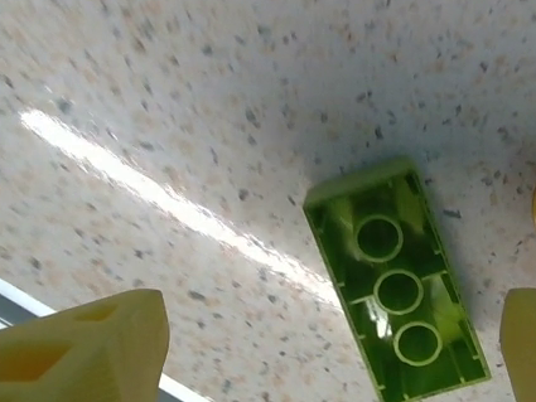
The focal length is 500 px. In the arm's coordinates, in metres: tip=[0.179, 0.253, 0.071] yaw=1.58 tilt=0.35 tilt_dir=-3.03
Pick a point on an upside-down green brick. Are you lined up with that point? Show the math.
Upside-down green brick: pixel (397, 294)
Spot straight below the gripper: (338, 242)
Error right in the picture ≈ 0.016 m
Error up in the picture ≈ -0.015 m
Picture right, in the arm's axes = (cos(yaw), sin(yaw)) = (cos(1.58), sin(1.58)) = (-0.009, 1.000)
Picture up, in the arm's axes = (-sin(yaw), cos(yaw)) = (-1.000, -0.009)
Move = error right × picture right + error up × picture up = 0.016 × (-0.009, 1.000) + (-0.015) × (-1.000, -0.009) = (0.015, 0.016) m
New position = tip + move = (0.179, 0.253) + (0.015, 0.016) = (0.194, 0.269) m
Distance to move = √(0.015² + 0.016²) = 0.022 m
Lined up (within 0.02 m)? 0.022 ≥ 0.02, so no
